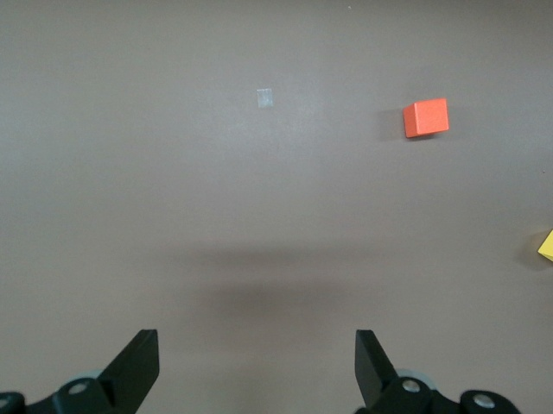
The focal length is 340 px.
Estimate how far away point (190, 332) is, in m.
0.590
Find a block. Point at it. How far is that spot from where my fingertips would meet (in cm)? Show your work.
Where the fingertips would meet: pixel (258, 337), depth: about 16.4 cm
Block: pixel (425, 116), depth: about 50.9 cm
Forward = object depth - fingertip depth = 50.9 - 16.4 = 34.5 cm
Right of the fingertips: about 23.4 cm
Down from the fingertips: about -20.6 cm
Total distance = sqrt(forward^2 + right^2 + down^2) = sqrt(34.5^2 + 23.4^2 + (-20.6)^2) = 46.5 cm
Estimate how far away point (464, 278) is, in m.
0.583
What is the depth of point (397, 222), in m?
0.572
